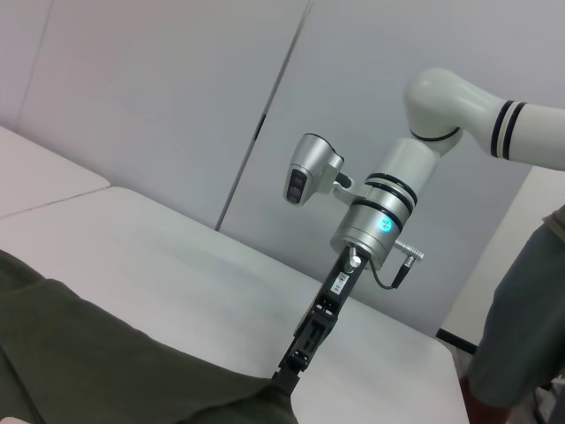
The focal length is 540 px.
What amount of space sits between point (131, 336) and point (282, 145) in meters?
0.412

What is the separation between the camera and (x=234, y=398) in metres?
0.469

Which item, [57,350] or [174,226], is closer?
[57,350]

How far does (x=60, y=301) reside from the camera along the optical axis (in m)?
0.498

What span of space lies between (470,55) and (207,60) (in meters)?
0.373

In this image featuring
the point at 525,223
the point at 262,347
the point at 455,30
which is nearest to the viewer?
the point at 262,347

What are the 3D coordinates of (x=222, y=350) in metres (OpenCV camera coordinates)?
(-0.055, 0.138, 0.547)

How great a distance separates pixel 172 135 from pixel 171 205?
11.2 cm

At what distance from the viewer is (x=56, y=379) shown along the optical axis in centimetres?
41.1

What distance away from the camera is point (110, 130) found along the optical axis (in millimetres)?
861

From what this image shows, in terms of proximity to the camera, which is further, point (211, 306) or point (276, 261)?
point (276, 261)

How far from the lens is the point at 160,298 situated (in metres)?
0.593

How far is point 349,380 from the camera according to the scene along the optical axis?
596 millimetres

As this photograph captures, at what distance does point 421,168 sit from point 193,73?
0.423 metres

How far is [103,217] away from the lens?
730mm

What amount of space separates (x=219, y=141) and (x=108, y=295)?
347mm

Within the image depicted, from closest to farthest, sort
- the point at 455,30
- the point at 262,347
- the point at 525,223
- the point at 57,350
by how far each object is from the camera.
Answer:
the point at 57,350, the point at 262,347, the point at 455,30, the point at 525,223

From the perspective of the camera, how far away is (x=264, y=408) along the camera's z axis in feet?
1.550

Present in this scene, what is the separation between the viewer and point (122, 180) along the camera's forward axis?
2.875ft

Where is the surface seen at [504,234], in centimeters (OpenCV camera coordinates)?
(95.2, 8.2, 226.8)

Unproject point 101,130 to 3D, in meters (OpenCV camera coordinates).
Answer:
(-0.279, -0.135, 0.864)

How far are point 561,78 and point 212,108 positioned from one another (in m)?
0.486
